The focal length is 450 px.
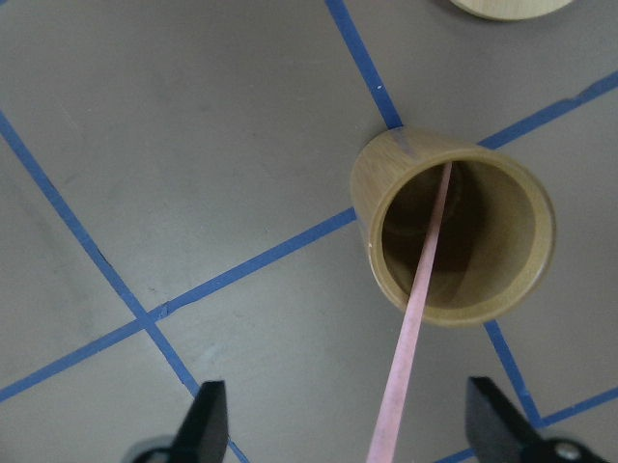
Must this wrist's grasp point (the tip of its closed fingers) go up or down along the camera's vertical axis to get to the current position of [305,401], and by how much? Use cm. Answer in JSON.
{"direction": "down", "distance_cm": 8.5}

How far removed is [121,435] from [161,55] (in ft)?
1.039

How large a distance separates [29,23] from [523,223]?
0.325 metres

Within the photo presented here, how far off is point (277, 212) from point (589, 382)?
0.291m

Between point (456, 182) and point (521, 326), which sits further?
point (521, 326)

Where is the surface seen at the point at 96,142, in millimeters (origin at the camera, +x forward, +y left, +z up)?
(313, 153, 61)

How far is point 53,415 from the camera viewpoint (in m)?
0.382

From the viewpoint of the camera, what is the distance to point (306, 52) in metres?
0.293

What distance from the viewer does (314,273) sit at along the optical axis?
0.340 metres

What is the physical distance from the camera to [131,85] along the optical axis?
0.301 meters

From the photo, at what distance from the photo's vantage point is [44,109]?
306 mm

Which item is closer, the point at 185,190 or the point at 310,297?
the point at 185,190

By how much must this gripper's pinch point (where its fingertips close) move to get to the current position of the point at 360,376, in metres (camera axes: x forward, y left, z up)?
(0.207, -0.027, -0.062)

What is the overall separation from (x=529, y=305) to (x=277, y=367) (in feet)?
0.673

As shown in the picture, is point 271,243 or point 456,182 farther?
point 271,243

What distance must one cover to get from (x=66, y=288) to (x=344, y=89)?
25.9 cm

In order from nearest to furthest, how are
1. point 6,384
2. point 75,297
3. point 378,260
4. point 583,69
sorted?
point 378,260 < point 583,69 < point 75,297 < point 6,384

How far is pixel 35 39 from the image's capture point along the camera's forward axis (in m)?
0.293

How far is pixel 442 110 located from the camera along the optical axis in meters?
0.303

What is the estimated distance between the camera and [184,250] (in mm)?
336

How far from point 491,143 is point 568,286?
0.130 metres

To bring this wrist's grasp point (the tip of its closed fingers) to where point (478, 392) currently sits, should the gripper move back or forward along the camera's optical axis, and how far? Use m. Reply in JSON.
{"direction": "back", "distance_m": 0.022}

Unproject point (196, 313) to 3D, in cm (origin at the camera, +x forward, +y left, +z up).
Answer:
(35.1, 9.3, -6.6)

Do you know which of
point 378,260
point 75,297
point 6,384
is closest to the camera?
point 378,260

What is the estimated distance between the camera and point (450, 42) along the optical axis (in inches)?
11.43

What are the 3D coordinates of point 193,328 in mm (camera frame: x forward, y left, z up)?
(355, 96, -80)

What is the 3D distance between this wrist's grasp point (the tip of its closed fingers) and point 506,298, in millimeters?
95
